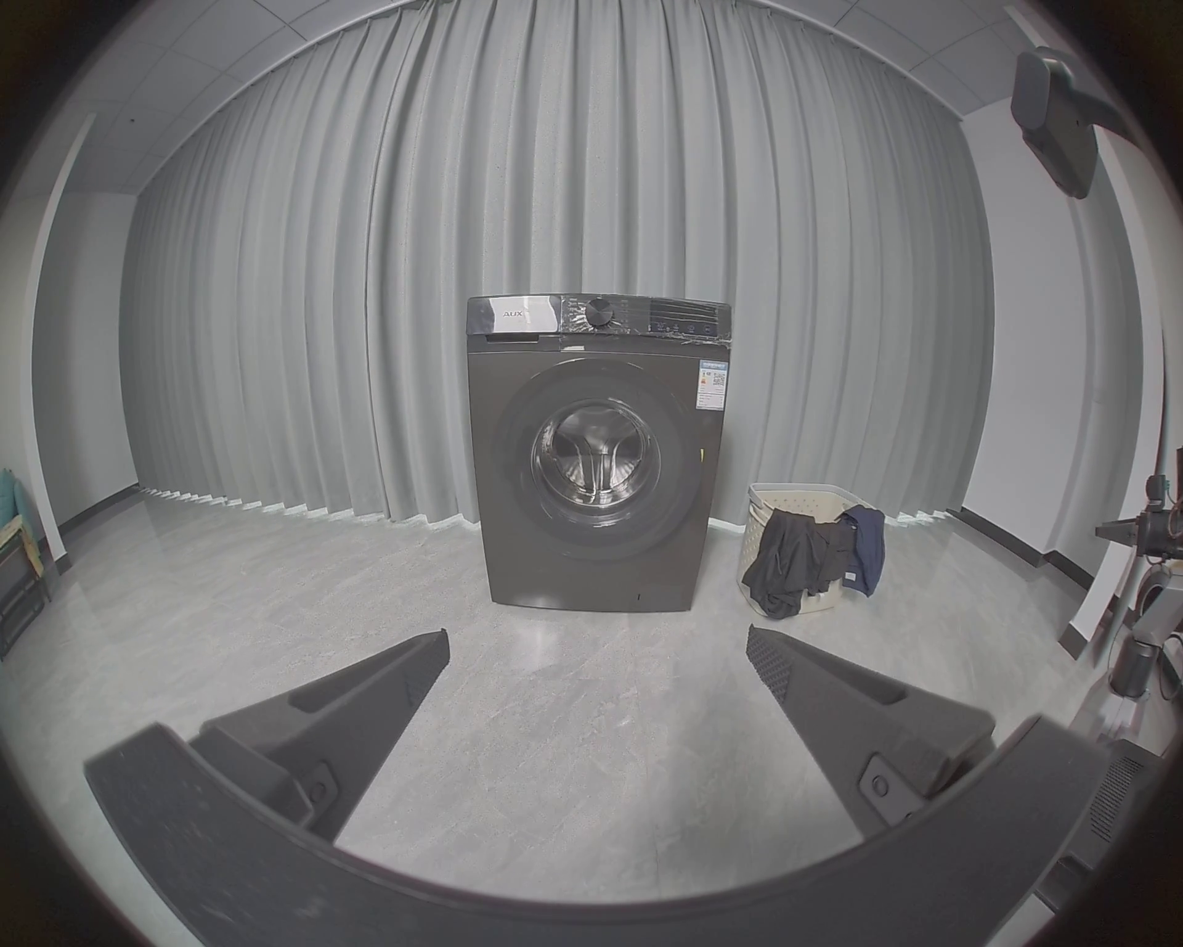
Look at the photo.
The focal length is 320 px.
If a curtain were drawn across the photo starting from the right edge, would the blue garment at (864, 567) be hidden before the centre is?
Yes
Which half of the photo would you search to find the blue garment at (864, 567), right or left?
Right
